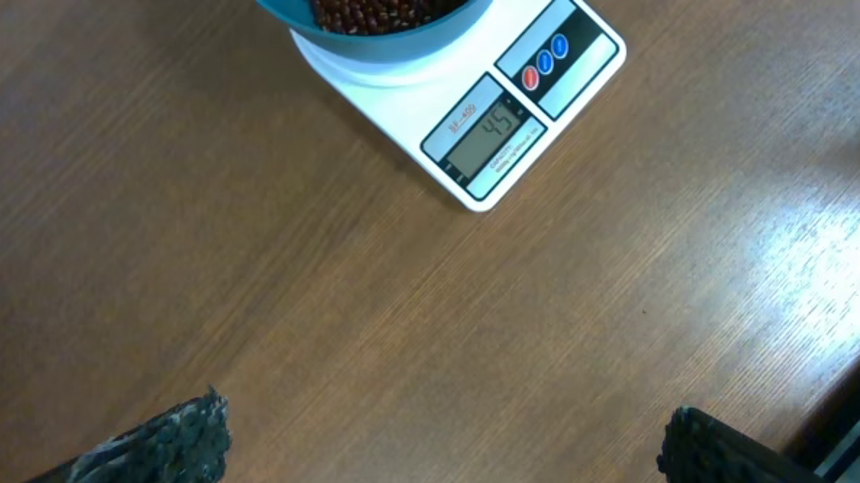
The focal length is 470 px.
* **lateral correction for the scale at <476, 103>:** Right.
* **lateral correction for the display at <499, 124>:** Right.
* **Vertical fingertip aim correction toward the display at <499, 124> (wrist cam):** Up.
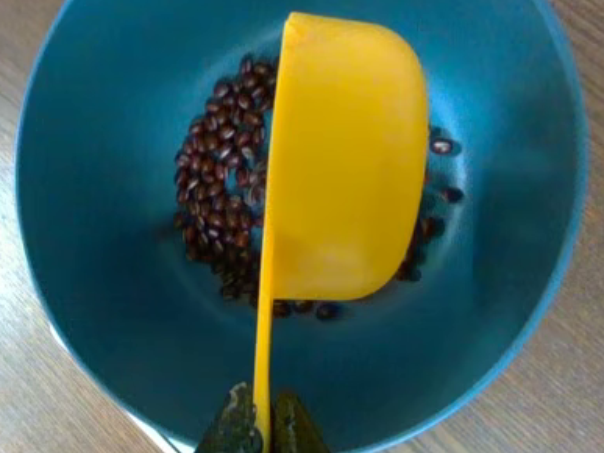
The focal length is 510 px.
* **lateral correction for the yellow scoop at <351, 113>:** Right.
* **lateral correction for the teal-blue bowl at <174, 7>:** Left.
* **Vertical fingertip aim correction toward the teal-blue bowl at <174, 7> (wrist cam):** Up.
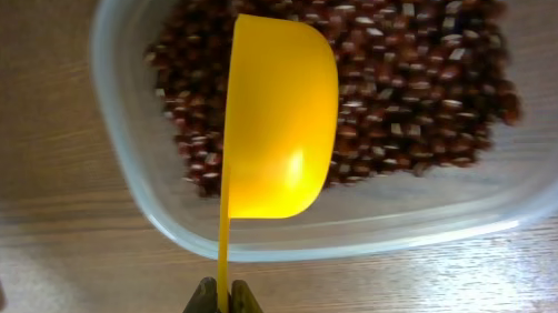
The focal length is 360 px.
* **lateral correction for the yellow scoop at <281, 99>:** Right.
* **Vertical fingertip aim correction toward the yellow scoop at <281, 99> (wrist cam):** Up.
